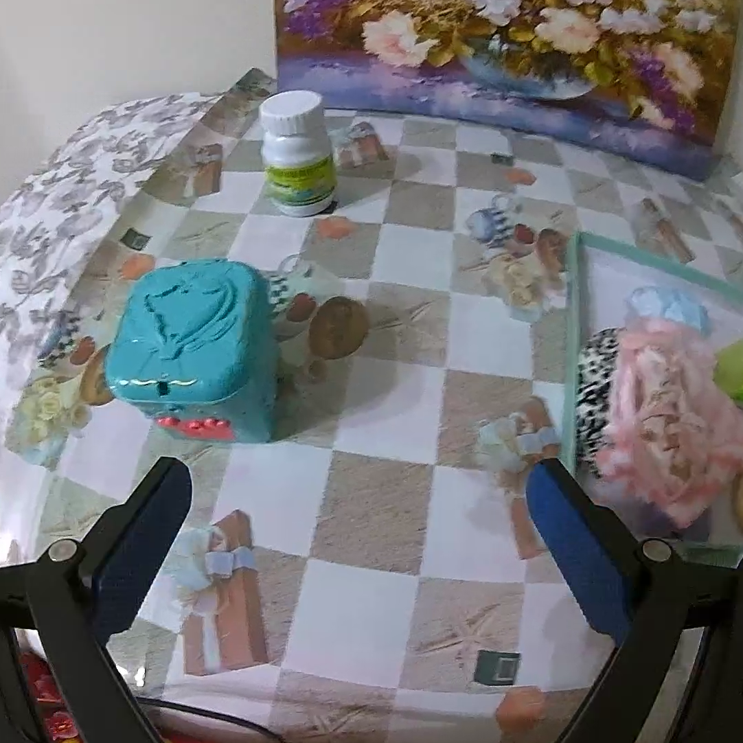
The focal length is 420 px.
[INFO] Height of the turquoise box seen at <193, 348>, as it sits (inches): 3.5
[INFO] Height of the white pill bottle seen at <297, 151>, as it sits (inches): 4.0
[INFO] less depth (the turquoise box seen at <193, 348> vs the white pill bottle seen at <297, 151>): turquoise box
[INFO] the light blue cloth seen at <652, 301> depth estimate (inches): 10.7
